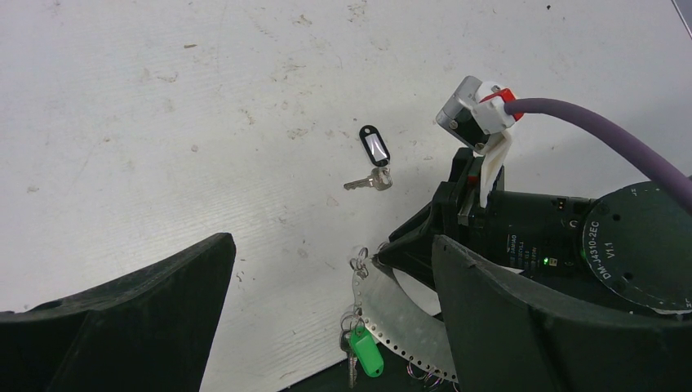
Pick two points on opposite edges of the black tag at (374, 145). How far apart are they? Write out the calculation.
Physical size ≈ 4.9 cm
Edge pixels: (365, 126), (385, 166)
Apparent size = √((385 - 365)² + (166 - 126)²) = 45 px
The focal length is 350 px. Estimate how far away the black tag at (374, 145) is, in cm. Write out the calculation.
Depth = focal length · physical size / apparent size = 350 · 4.9 / 45 = 38.1 cm
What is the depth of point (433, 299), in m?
0.365
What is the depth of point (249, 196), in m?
0.342
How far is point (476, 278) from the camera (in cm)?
9.9
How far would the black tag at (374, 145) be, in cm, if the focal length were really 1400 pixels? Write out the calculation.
Depth = focal length · physical size / apparent size = 1400 · 4.9 / 45 = 152.4 cm
